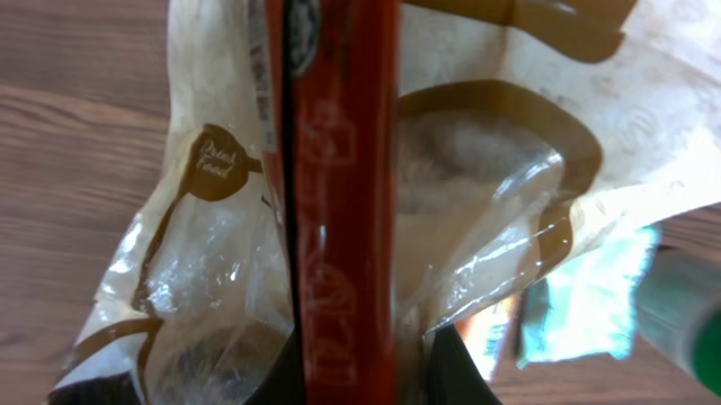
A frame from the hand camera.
[request] Which one is less deep in the scene, the point at (678, 264) or the point at (194, 69)?
A) the point at (194, 69) B) the point at (678, 264)
[reply] A
[request] What distance is the point at (686, 285) from the camera at?
A) 1100 mm B) 104 mm C) 501 mm D) 228 mm
[reply] D
[request] Please identify which of the point at (564, 358) and the point at (136, 105) is nearest the camera.
A) the point at (136, 105) B) the point at (564, 358)
[reply] A
[request] How far is the point at (686, 285) away from the point at (678, 264)?
[reply] 21 mm.
[request] Please tell me the depth of the point at (616, 275) as seen from the camera.
A) 505 mm B) 238 mm C) 1070 mm
[reply] B
[request] i need the depth for the point at (696, 246)
A) 264 mm B) 124 mm C) 562 mm
[reply] A
[request] I need the actual distance from the point at (696, 246) to the point at (564, 358), not the on-screen one.
A) 229 mm B) 69 mm C) 126 mm
[reply] C
